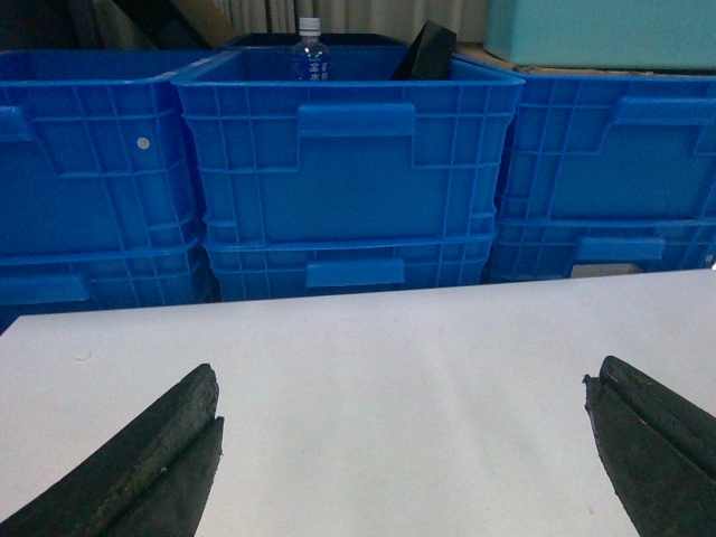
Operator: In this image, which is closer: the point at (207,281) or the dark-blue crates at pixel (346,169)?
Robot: dark-blue crates at pixel (346,169)
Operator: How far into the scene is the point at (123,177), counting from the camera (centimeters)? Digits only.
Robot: 40.6
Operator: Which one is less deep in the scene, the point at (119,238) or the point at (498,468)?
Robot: point at (498,468)
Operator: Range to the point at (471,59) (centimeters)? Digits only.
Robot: 59.1
